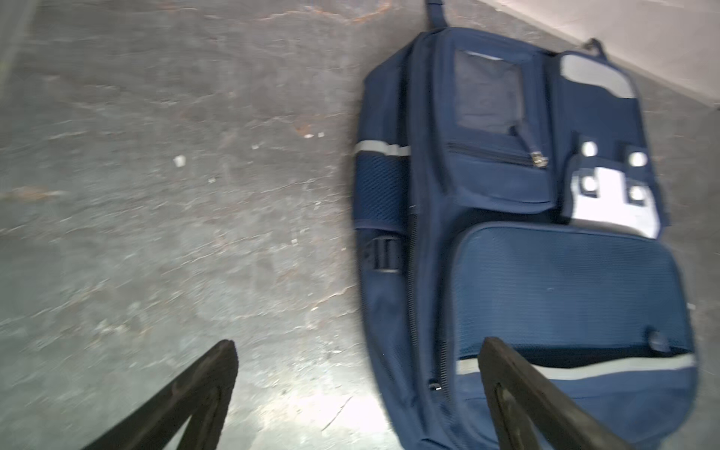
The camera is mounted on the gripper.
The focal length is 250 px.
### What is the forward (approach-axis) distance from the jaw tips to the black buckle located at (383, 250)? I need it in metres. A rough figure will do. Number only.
0.14

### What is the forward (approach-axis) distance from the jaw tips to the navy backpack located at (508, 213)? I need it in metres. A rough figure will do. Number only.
0.14

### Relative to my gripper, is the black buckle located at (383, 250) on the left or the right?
right

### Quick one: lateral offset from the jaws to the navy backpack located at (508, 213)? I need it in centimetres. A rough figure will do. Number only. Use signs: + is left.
-13

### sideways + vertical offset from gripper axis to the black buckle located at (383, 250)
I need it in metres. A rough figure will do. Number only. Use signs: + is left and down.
-0.02, 0.04

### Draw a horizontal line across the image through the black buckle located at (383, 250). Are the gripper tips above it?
no

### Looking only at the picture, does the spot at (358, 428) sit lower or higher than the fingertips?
lower

